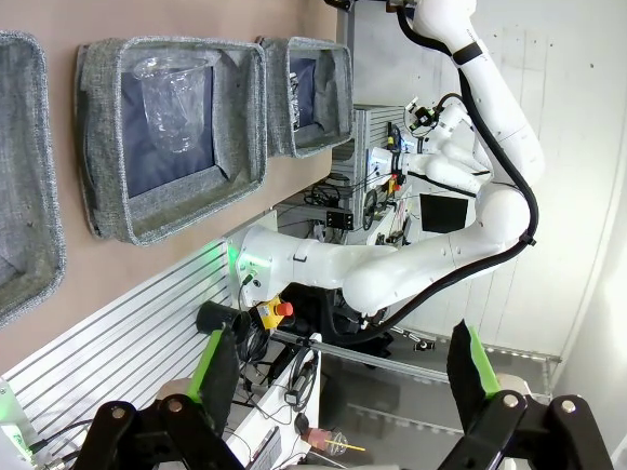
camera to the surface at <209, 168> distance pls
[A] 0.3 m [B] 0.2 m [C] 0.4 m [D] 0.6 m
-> [D]
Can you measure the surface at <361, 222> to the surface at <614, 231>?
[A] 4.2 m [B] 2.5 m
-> [B]
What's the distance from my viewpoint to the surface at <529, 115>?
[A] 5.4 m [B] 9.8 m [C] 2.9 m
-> [C]
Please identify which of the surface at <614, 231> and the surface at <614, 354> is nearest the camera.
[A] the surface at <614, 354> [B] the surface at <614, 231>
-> [A]
